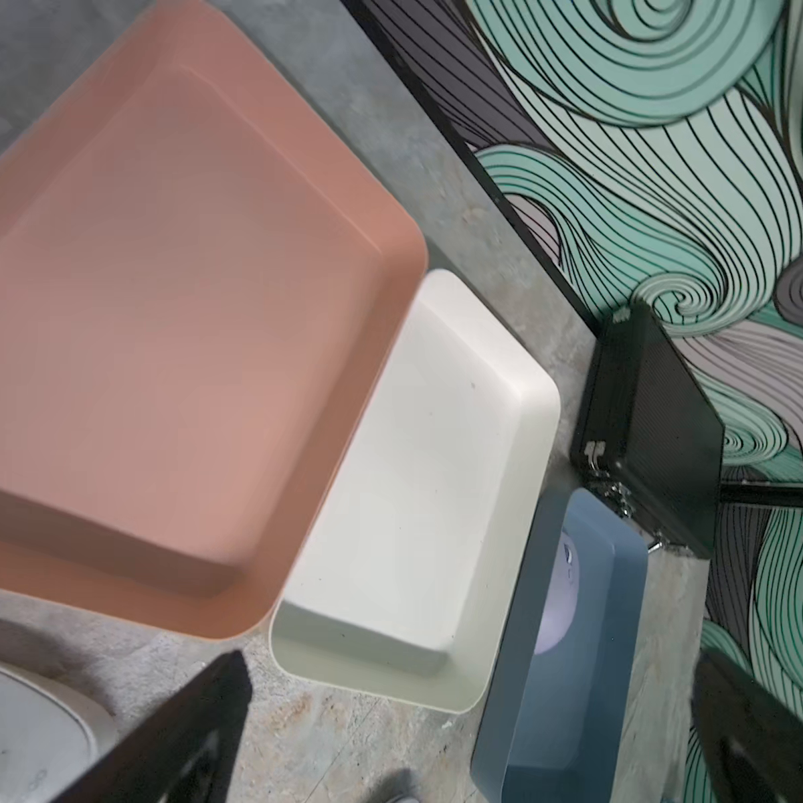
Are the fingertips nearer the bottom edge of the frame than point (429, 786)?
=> No.
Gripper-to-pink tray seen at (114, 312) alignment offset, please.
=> Correction is 7 in to the left and 1 in up.
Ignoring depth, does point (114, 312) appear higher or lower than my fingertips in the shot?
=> In the shot, point (114, 312) appears higher than the fingertips.
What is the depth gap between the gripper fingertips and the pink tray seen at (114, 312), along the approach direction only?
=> Roughly 7 in ahead of the tips.
